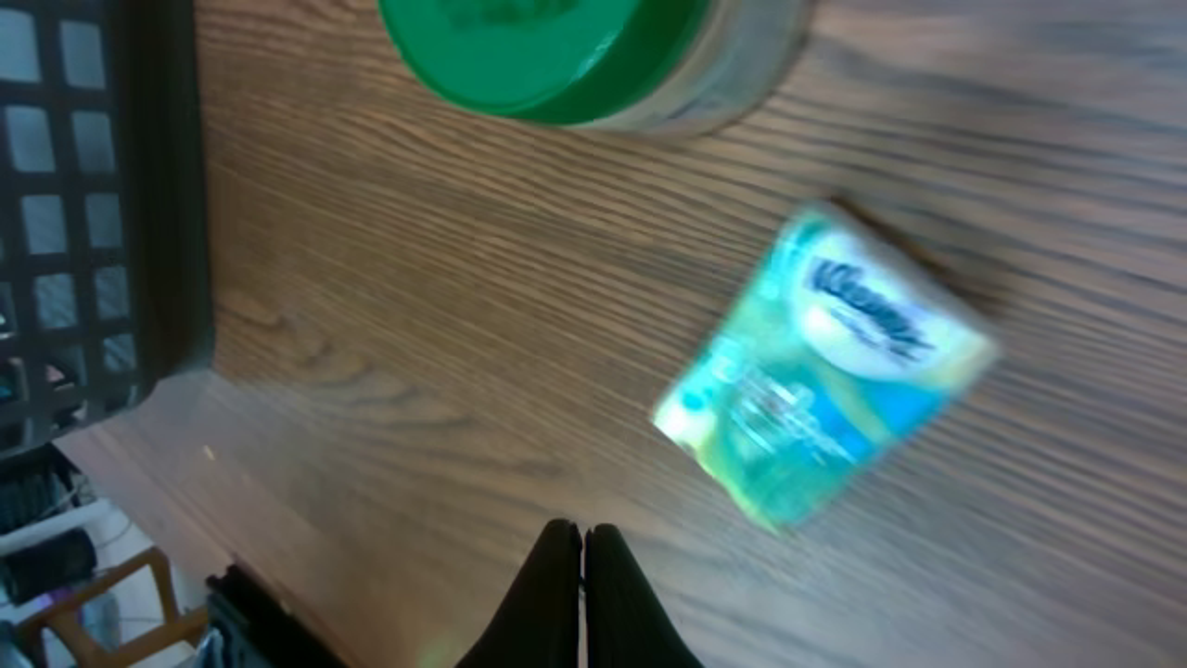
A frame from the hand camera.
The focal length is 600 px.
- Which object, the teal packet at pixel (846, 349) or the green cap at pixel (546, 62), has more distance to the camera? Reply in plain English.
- The teal packet is the more distant one.
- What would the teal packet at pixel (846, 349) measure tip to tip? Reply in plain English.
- I'd put the teal packet at pixel (846, 349) at 7.3 centimeters.
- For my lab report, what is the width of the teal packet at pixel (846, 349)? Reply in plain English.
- About 5.0 centimeters.
